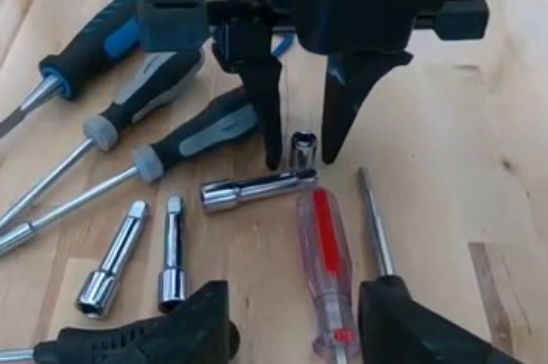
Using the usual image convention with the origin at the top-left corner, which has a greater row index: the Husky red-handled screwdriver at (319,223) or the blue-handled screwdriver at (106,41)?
The Husky red-handled screwdriver
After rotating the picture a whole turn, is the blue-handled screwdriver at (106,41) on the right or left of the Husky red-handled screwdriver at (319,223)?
Left
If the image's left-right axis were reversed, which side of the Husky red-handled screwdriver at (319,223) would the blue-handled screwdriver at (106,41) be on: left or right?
Right
